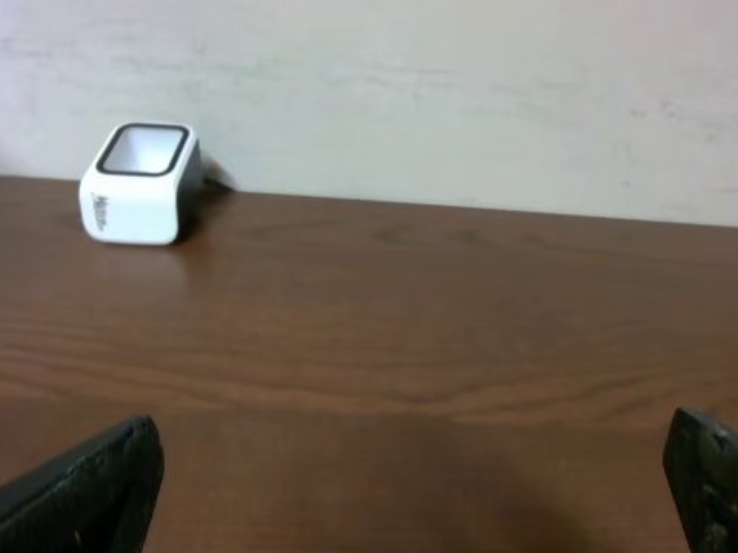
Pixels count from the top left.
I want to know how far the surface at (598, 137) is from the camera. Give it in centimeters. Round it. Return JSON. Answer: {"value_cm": 54}
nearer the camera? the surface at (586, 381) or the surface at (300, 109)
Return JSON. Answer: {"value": "surface at (586, 381)"}
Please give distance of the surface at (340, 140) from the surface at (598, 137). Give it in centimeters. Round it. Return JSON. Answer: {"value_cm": 29}
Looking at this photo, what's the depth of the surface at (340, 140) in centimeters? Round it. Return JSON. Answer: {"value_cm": 57}
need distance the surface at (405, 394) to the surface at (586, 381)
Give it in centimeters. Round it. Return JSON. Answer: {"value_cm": 13}
